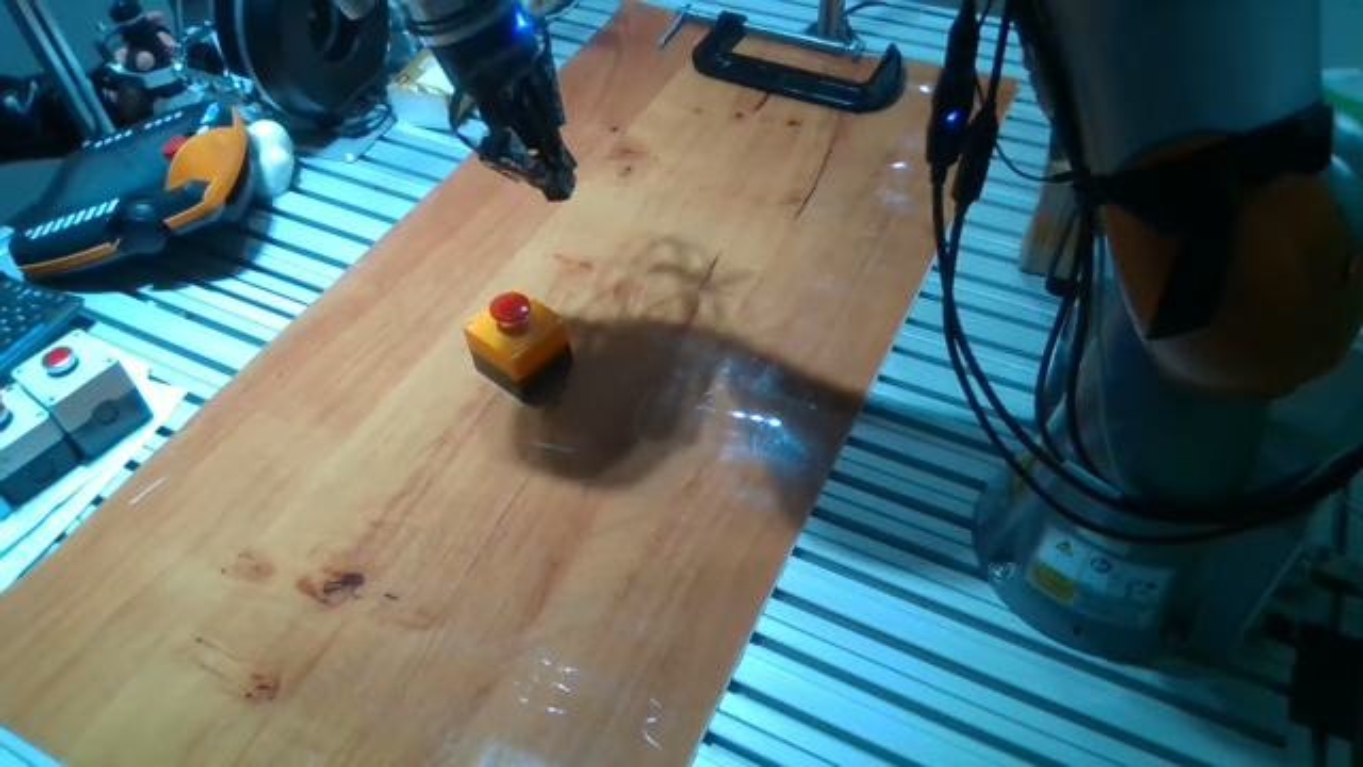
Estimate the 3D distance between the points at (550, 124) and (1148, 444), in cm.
51.5
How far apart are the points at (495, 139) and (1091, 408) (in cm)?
48.0
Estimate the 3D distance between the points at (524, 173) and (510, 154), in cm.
4.4
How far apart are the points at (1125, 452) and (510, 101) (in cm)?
51.7
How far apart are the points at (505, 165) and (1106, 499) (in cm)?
51.0
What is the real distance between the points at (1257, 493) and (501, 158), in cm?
58.9
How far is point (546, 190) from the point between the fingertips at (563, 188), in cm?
2.5
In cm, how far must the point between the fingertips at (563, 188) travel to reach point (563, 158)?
2.9
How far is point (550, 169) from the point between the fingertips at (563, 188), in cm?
3.5
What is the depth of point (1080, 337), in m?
0.71
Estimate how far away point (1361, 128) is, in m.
0.54
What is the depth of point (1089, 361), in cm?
69.2
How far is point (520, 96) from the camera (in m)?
0.76
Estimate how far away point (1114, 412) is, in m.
0.67
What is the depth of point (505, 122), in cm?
75.6
